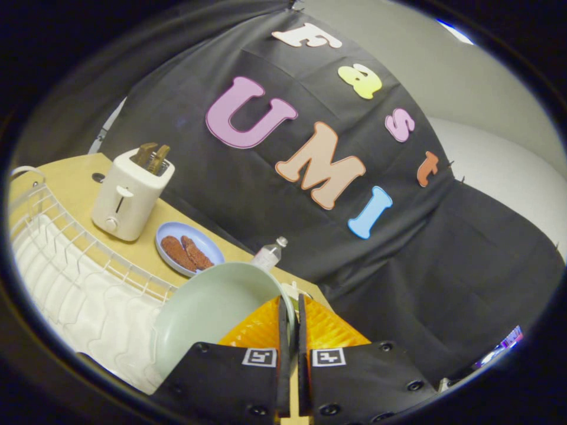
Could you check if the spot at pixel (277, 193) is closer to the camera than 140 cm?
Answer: Yep
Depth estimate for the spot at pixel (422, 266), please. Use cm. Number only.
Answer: 96.4
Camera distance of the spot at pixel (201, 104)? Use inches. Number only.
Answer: 23.8
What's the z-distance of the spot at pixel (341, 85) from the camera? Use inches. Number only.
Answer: 28.0
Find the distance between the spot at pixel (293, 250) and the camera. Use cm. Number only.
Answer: 90.5
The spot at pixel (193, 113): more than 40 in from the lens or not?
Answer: Nope
